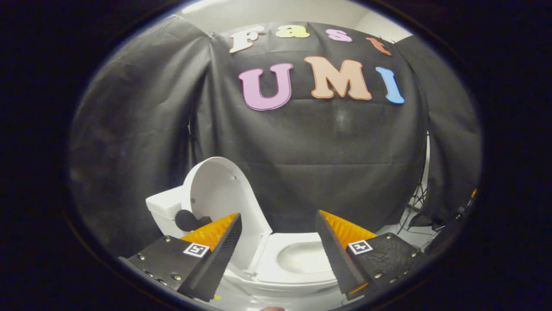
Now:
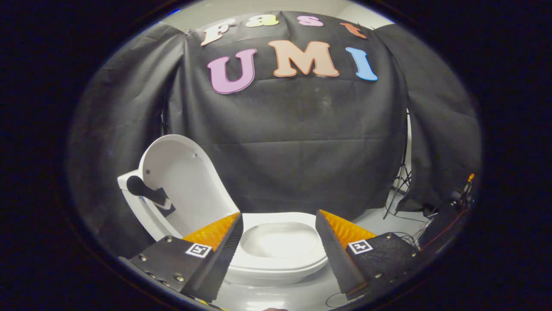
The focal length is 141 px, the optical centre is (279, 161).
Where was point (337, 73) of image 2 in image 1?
[370, 96]
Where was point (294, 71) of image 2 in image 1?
[331, 93]
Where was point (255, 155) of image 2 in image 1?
[287, 176]
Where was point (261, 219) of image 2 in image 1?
[293, 238]
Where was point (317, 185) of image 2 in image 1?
[344, 207]
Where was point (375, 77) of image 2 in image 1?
[402, 99]
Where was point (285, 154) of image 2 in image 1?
[318, 177]
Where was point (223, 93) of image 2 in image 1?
[257, 110]
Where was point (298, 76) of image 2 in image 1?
[334, 98]
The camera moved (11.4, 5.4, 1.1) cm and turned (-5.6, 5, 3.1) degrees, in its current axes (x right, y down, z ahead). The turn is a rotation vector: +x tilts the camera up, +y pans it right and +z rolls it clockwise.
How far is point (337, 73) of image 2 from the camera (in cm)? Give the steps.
Same point in image 1: (370, 96)
Lens distortion: too large to triangulate
Estimated depth ≈ 58.6 cm
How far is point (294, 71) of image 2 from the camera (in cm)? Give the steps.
Same point in image 1: (331, 93)
Lens distortion: too large to triangulate
Estimated depth ≈ 59.6 cm
